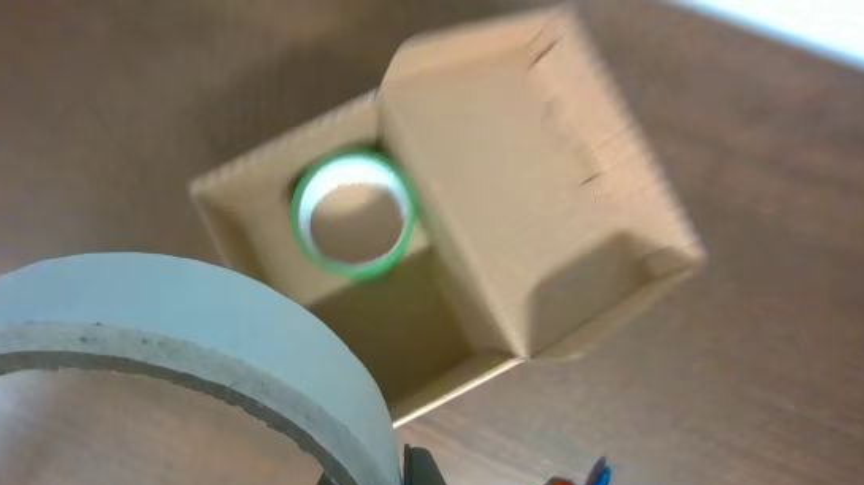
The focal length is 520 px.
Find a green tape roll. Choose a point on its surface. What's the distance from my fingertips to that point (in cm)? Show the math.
Where the fingertips would meet: pixel (382, 472), depth ≈ 9.5 cm
Green tape roll: pixel (354, 167), depth ≈ 40.1 cm
Forward = object depth - fingertip depth = 40.1 - 9.5 = 30.6 cm
Right of the fingertips ≈ -2.3 cm
Down from the fingertips ≈ -12.5 cm
Total distance = √(forward² + right² + down²) = √(30.6² + (-2.3)² + (-12.5)²) = 33.1 cm
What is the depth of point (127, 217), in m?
0.428
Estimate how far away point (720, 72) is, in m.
0.428
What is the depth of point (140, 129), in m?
0.433
